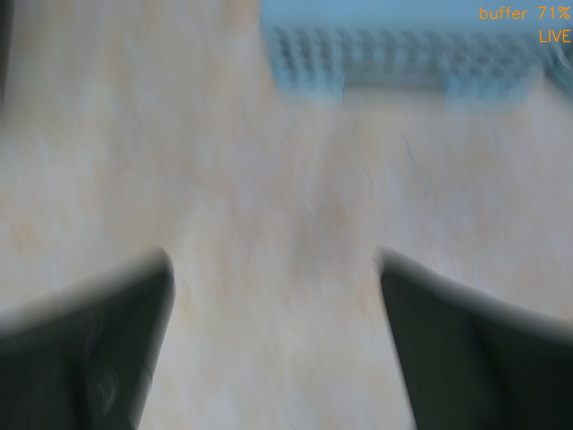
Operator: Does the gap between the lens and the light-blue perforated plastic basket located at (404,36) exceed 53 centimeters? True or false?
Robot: False
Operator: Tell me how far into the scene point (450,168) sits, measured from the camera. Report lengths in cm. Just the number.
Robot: 28.2
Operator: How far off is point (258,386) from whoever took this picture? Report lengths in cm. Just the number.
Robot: 30.6
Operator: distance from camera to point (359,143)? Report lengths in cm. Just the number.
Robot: 29.7
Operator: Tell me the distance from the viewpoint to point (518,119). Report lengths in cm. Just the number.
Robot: 27.4
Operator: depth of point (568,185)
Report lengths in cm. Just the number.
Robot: 26.6
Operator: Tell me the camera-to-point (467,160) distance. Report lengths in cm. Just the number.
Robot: 28.0
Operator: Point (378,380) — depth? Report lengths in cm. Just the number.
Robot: 28.6
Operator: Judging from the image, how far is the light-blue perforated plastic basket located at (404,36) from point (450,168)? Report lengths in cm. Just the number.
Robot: 11.3
